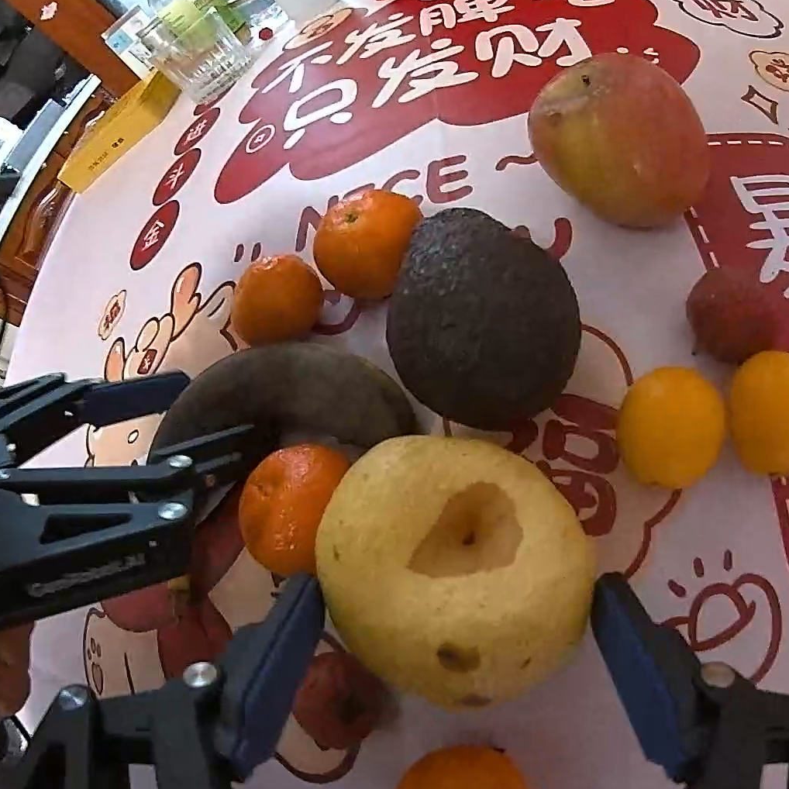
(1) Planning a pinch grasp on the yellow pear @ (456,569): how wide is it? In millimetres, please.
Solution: Approximately 66 mm.
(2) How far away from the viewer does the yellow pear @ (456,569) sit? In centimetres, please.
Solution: Roughly 9.9 cm.
